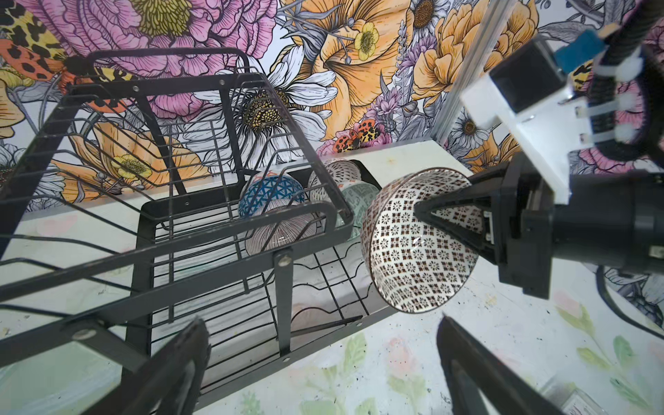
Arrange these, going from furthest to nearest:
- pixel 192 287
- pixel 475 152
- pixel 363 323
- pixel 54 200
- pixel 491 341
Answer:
pixel 475 152 → pixel 54 200 → pixel 491 341 → pixel 363 323 → pixel 192 287

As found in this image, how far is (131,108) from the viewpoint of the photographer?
0.406m

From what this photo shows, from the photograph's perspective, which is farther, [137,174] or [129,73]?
[137,174]

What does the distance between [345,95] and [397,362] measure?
0.506 m

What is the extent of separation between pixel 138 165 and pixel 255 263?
0.487 meters

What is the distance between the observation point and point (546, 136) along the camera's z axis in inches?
5.74

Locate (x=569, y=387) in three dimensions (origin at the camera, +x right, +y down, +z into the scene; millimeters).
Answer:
(342, 244, 325)

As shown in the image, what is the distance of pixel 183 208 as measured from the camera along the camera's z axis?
41.1 centimetres

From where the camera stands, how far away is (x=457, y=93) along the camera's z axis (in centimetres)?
68.6

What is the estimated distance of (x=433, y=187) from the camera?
8.63 inches

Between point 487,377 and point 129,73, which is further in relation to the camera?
point 129,73

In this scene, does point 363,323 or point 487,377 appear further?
point 363,323

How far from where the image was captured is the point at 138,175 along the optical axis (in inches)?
19.18

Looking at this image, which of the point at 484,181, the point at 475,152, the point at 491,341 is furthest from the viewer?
the point at 475,152

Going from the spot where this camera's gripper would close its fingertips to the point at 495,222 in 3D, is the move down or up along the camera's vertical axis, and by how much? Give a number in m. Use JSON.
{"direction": "up", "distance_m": 0.035}

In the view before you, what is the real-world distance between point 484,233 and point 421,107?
1.939 feet

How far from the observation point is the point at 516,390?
6.1 centimetres

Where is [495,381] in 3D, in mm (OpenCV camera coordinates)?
(49, 48, 66)

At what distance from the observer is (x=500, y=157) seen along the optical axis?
2.100ft

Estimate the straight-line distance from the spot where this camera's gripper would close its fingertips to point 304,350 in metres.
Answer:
0.219

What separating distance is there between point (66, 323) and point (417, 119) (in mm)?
785

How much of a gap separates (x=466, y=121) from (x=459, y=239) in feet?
2.095

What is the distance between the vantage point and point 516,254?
0.160 meters

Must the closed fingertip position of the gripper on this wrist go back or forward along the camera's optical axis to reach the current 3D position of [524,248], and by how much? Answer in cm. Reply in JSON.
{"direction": "forward", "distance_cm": 6.0}

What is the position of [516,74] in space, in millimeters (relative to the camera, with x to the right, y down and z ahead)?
(114, -69, 137)

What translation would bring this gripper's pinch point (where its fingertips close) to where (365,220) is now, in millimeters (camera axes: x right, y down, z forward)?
(41, -32, 132)

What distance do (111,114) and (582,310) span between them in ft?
2.860
